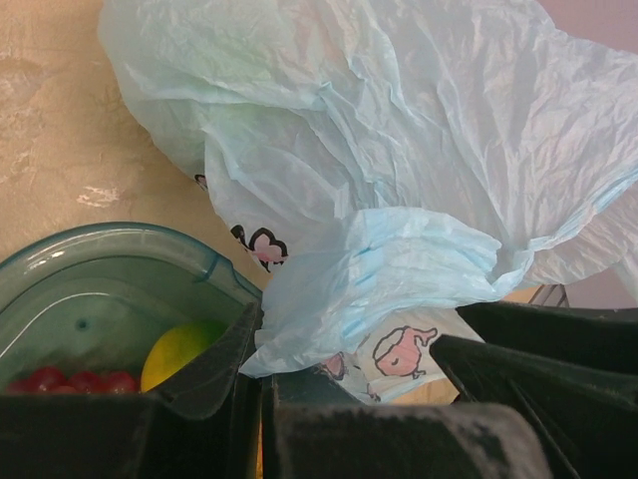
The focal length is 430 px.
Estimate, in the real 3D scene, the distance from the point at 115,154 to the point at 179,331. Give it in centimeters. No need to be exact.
12

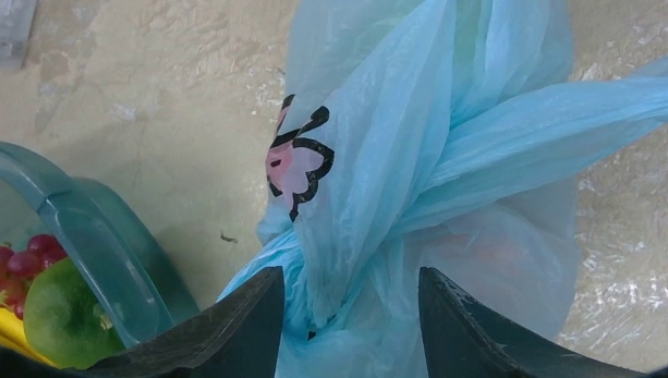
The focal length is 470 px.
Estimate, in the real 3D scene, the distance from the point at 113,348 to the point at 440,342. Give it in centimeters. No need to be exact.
23

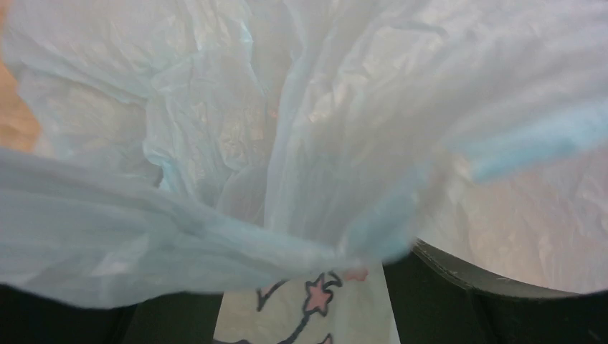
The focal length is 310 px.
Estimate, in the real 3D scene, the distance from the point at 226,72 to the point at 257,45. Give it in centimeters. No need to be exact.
3

